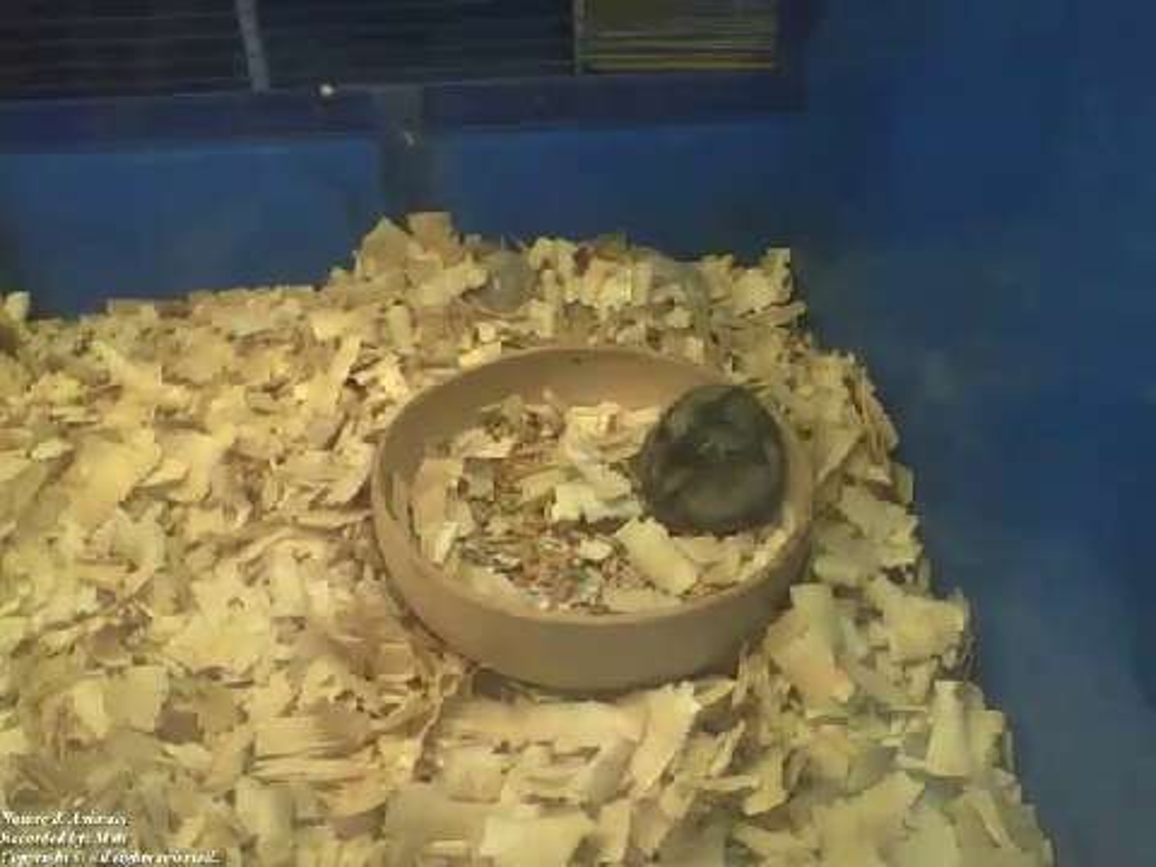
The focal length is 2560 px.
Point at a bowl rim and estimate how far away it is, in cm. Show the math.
Location: (598, 620)
Edges: (372, 494), (810, 514)
Span in pixels = sqrt((810 - 372)**2 + (514 - 494)**2) = 438 px
Physical span ~ 15.0 cm
Depth = focal length * physical span / span in pixels = 2560 * 15.0 / 438 = 87.7 cm
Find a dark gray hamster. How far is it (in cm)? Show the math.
Location: (714, 463)
Edges: (673, 531), (755, 398)
Span in pixels = sqrt((755 - 673)**2 + (531 - 398)**2) = 156 px
Physical span ~ 5.3 cm
Depth = focal length * physical span / span in pixels = 2560 * 5.3 / 156 = 87.0 cm
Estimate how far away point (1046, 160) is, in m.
0.748
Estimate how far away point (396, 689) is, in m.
0.844
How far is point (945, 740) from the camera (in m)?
0.824
